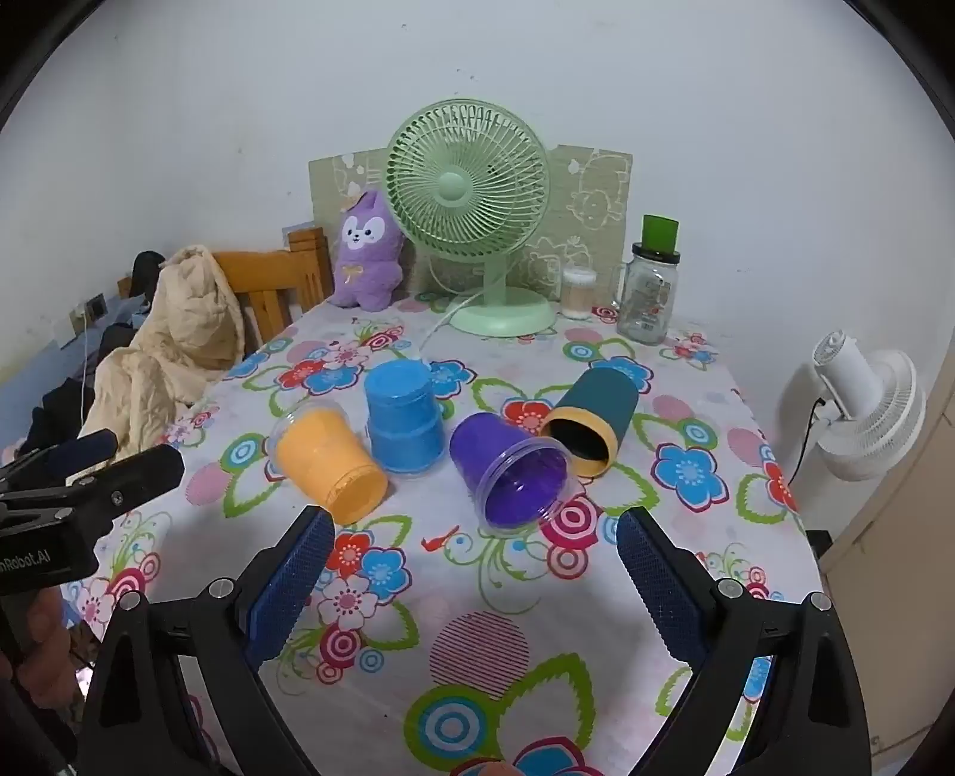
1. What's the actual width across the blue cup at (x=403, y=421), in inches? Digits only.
2.3
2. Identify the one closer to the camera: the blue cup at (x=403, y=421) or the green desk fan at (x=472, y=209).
blue cup
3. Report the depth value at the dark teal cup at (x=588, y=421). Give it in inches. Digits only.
10.7
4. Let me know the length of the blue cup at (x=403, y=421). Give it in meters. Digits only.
0.093
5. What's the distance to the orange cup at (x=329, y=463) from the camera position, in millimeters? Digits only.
240
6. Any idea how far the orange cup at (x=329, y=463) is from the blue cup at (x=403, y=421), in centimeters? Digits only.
6.4
